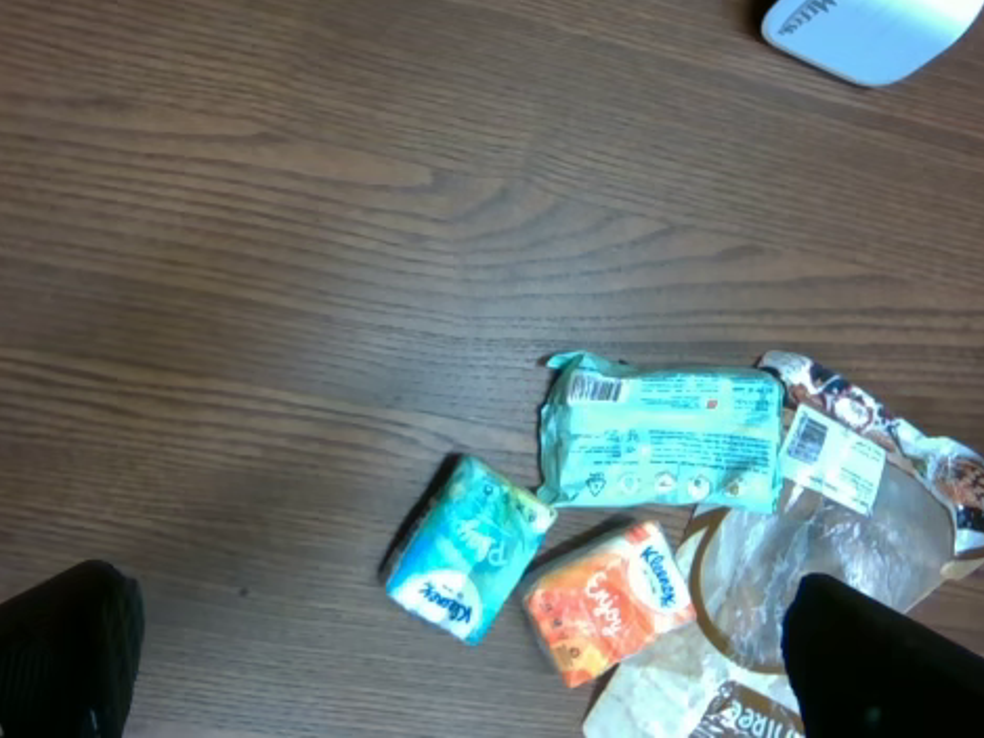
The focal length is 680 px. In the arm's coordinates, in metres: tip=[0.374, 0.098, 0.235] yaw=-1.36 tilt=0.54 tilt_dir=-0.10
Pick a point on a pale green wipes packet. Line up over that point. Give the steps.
Pale green wipes packet: pixel (659, 437)
Where the gripper would land: (363, 456)
Error right in the image ≈ 0.141 m
Error up in the image ≈ 0.011 m
Image right, in the arm's axes = (cos(yaw), sin(yaw)) = (cos(-1.36), sin(-1.36)) = (0.209, -0.978)
Image up, in the arm's axes = (-sin(yaw), cos(yaw)) = (0.978, 0.209)
Move = error right * image right + error up * image up = 0.141 * (0.209, -0.978) + 0.011 * (0.978, 0.209) = (0.040, -0.136) m
Goal = tip + move = (0.374, 0.098) + (0.040, -0.136) = (0.414, -0.038) m
Distance to move = sqrt(0.040^2 + (-0.136)^2) = 0.142 m
Lined up to begin with (within 0.02 m)? 0.142 >= 0.02, so no
